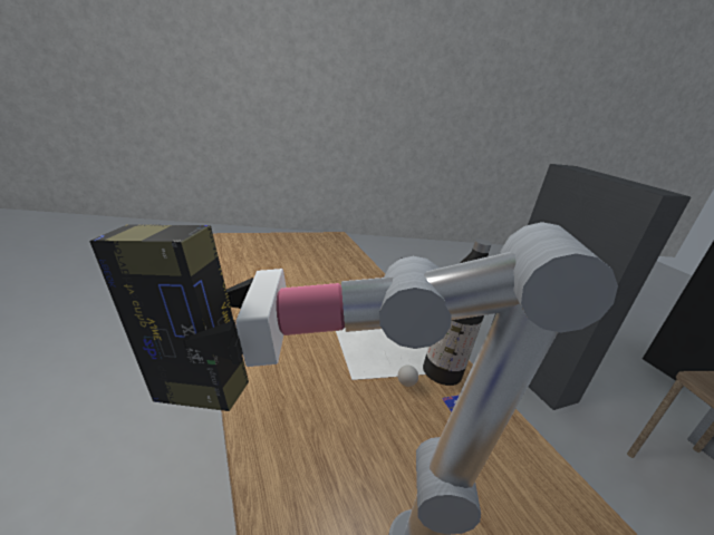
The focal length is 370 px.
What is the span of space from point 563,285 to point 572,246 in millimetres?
29

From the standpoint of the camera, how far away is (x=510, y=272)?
297 millimetres

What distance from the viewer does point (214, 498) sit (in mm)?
1224

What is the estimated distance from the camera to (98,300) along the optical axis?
208.9 cm

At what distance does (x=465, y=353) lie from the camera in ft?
2.469

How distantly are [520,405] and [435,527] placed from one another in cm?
165.3

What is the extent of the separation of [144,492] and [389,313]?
1327mm

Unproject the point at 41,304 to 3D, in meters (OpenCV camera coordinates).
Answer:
(-1.679, 0.199, 1.982)

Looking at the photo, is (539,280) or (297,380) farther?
(297,380)

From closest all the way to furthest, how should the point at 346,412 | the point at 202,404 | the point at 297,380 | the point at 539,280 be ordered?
the point at 539,280 < the point at 202,404 < the point at 346,412 < the point at 297,380

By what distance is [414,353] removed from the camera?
865 mm

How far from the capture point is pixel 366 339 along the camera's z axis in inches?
34.95

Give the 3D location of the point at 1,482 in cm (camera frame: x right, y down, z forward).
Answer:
(-112.3, 67.8, 117.5)

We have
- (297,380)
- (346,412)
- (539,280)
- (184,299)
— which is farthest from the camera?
(297,380)

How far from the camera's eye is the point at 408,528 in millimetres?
452

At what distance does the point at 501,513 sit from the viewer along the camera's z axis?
55.3 cm

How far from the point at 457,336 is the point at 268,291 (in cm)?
48.5

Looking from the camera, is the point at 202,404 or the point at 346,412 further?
the point at 346,412

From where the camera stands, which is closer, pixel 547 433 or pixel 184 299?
pixel 184 299

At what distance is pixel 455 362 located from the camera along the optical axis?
757mm

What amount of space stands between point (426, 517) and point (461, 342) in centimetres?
38.5

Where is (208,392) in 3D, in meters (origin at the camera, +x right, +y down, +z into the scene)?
(-0.147, 0.124, 0.366)

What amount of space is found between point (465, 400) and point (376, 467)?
1.019 feet
